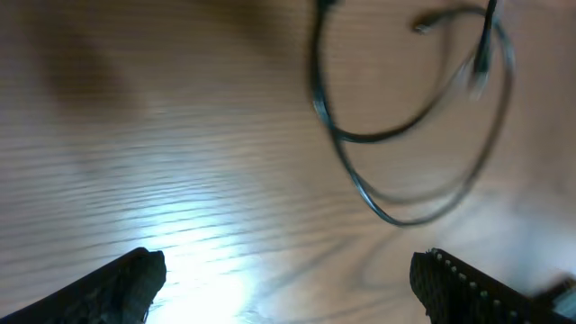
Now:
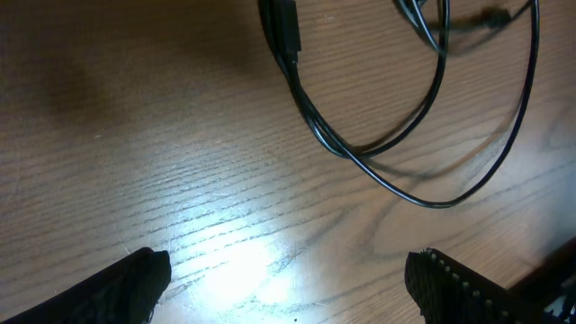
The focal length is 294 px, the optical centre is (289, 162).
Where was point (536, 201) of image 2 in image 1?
[500, 256]
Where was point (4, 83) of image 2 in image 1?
[88, 72]
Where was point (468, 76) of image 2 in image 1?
[467, 139]
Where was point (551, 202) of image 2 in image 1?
[510, 260]
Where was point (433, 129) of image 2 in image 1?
[432, 179]
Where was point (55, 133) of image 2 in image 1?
[119, 125]
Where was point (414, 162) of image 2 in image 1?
[411, 206]
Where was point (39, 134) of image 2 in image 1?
[104, 123]
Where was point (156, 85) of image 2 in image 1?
[217, 98]
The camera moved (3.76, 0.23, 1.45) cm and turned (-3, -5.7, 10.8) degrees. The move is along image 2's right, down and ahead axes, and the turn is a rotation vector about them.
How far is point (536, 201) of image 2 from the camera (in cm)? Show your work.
Match in image 1: (500, 256)
Lens distortion: small
Without the rotation = (500, 256) rotated by (3, 5.7, -10.8) degrees = (559, 200)
Parallax in x = 559 - 536 = 23 px
Pixels from centre = 559 - 289 = 270 px
Depth = (focal length * move right - pixels from centre * move ahead) / parallax = (294 * 3.76 - 270 * 1.45) / 23 = (1105.44 - 391.5) / 23 = 713.94 / 23 = 31.0 cm
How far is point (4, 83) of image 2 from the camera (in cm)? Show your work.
Match in image 1: (88, 72)
Lens distortion: small
Without the rotation = (88, 72) rotated by (3, 5.7, -10.8) degrees = (112, 96)
Parallax in x = 112 - 4 = 108 px
Pixels from centre = 112 - 289 = -177 px
Depth = (focal length * move right - pixels from centre * move ahead) / parallax = (294 * 3.76 - (-177) * 1.45) / 108 = (1105.44 - (-256.65)) / 108 = 1362.09 / 108 = 12.6 cm
